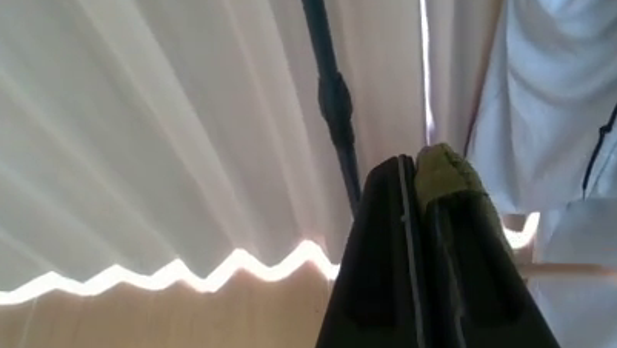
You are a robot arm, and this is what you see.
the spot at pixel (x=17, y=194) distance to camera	95.7 cm
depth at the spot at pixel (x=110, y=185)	94.1 cm
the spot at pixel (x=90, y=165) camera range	89.1 cm
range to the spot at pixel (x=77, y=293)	136.5 cm
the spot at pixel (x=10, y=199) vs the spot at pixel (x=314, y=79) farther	the spot at pixel (x=10, y=199)
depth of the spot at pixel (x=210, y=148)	86.0 cm
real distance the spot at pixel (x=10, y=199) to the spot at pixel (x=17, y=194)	2.5 cm
